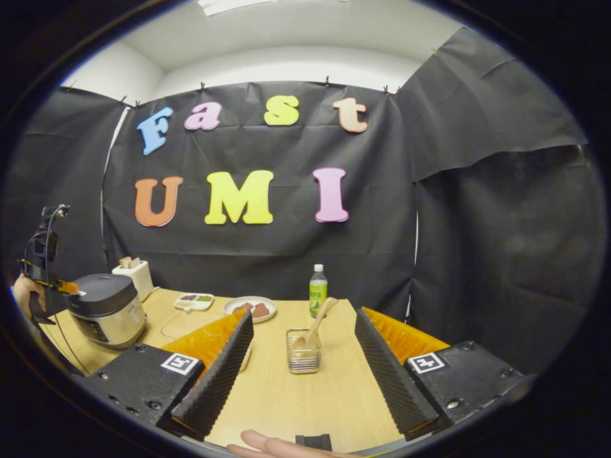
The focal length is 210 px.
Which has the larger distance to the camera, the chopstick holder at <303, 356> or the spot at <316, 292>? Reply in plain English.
Looking at the chopstick holder at <303, 356> and the spot at <316, 292>, the one further back is the spot at <316, 292>.
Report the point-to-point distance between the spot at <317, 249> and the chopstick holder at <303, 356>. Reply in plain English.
The distance from the spot at <317, 249> to the chopstick holder at <303, 356> is 26.7 inches.
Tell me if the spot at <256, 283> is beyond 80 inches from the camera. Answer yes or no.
No.
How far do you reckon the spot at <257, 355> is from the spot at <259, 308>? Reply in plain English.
The vector from the spot at <257, 355> to the spot at <259, 308> has a length of 11.5 inches.
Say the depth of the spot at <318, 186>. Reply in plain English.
Seen from the camera, the spot at <318, 186> lies at a depth of 40.1 inches.
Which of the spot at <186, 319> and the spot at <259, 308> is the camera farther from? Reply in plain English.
Given the spot at <186, 319> and the spot at <259, 308>, the farther one from the lens is the spot at <259, 308>.
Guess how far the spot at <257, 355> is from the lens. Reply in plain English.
Relative to the camera, the spot at <257, 355> sits at a depth of 16.9 inches.
